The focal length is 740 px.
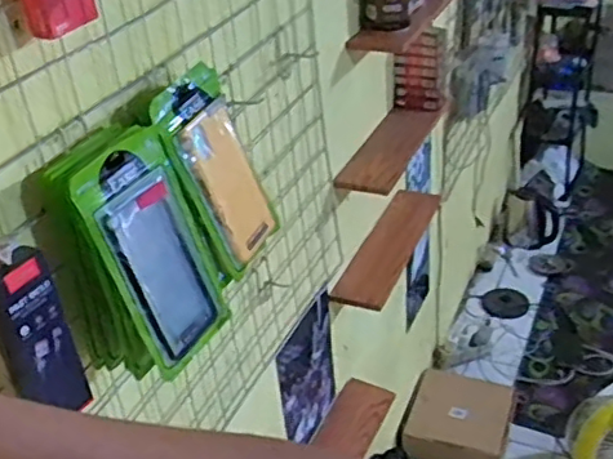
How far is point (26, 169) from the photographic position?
2.040ft

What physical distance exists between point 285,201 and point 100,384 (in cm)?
46.3

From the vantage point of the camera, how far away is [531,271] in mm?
2786

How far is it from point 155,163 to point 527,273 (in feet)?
7.634

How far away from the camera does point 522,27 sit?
2.734 meters

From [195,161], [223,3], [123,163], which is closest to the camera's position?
[123,163]

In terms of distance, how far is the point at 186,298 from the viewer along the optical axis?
2.270ft

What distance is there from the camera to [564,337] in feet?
8.016

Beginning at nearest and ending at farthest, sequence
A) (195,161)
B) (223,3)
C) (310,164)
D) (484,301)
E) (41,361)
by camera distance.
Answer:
(41,361) → (195,161) → (223,3) → (310,164) → (484,301)

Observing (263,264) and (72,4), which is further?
(263,264)

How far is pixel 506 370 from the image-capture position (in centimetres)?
239.2

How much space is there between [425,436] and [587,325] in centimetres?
77.2

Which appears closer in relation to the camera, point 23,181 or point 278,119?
point 23,181

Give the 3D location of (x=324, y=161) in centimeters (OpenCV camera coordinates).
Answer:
(2.9, -11.1, 122.0)

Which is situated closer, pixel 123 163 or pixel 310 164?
pixel 123 163

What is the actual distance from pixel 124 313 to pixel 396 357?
1.757 meters

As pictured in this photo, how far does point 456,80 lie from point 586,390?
1.048 meters

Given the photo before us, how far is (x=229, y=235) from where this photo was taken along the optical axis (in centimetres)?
77.1

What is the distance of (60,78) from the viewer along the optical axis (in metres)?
0.632

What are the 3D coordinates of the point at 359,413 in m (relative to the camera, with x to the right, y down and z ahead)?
(0.106, 0.368, 1.488)

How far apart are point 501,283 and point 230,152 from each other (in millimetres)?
2130

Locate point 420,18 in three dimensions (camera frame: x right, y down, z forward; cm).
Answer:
(20.6, -38.3, 135.4)

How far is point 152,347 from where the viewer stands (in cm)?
66.2
